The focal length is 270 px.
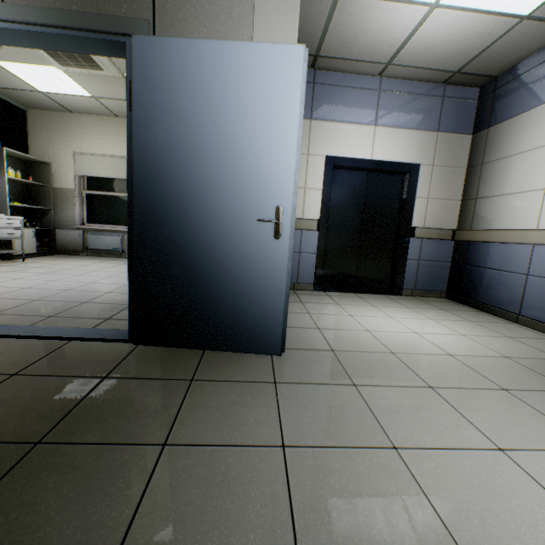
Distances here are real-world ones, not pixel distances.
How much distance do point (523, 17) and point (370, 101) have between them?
5.59 feet

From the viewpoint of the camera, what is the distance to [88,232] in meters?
6.71

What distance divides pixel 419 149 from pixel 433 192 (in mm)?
698

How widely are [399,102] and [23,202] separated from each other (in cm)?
791

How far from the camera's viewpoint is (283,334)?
200 centimetres

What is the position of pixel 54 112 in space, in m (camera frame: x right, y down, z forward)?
(-5.01, -3.67, 6.27)

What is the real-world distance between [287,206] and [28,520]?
1756 mm

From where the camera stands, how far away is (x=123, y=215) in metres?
6.82

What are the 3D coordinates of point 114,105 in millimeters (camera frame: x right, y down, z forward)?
(-3292, -3488, 5680)

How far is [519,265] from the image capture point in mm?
3381

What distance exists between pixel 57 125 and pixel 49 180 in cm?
128

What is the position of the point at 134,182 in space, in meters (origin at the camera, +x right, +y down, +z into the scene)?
(-0.92, -0.60, 1.81)

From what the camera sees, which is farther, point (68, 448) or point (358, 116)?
point (358, 116)

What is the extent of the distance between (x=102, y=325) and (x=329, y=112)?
13.3ft

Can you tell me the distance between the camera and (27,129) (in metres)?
6.27

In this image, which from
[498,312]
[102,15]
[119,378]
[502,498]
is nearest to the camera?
[502,498]

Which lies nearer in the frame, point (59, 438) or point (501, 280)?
point (59, 438)

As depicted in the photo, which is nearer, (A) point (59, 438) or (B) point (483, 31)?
(A) point (59, 438)

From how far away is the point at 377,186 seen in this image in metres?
4.41

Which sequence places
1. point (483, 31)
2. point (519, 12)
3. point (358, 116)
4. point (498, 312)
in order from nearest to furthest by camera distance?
point (519, 12)
point (483, 31)
point (498, 312)
point (358, 116)

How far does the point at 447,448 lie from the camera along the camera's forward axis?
1229mm

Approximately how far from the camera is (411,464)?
1126 millimetres

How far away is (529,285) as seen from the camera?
324 cm
